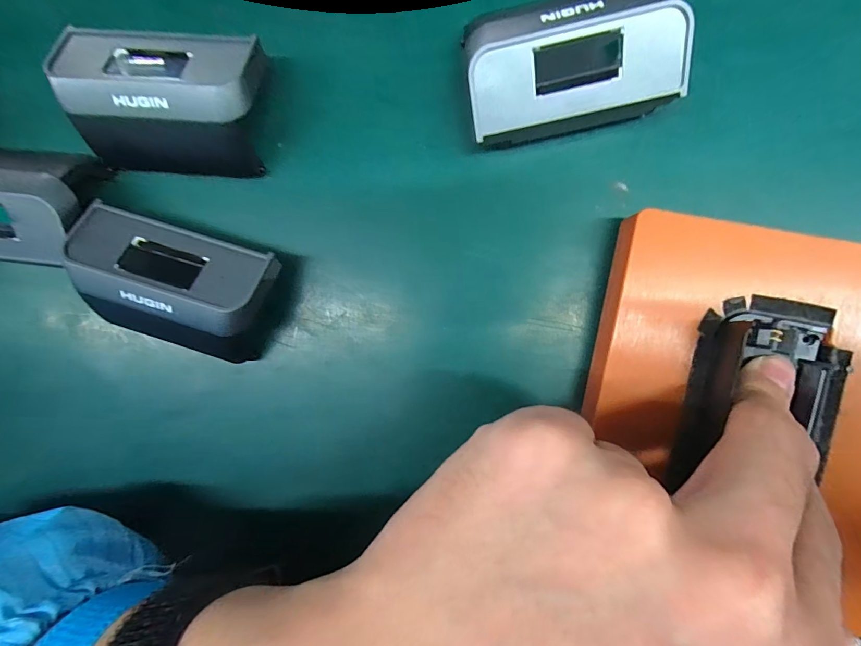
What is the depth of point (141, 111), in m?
0.136
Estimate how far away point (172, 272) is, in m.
0.141
